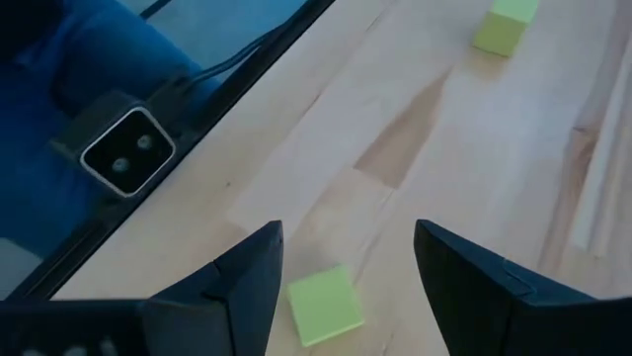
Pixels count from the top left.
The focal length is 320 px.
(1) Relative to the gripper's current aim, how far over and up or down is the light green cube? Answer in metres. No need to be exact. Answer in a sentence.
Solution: Slide 0.01 m left and 0.06 m down.
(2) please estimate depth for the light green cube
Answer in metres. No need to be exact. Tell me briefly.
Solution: Maybe 0.16 m.
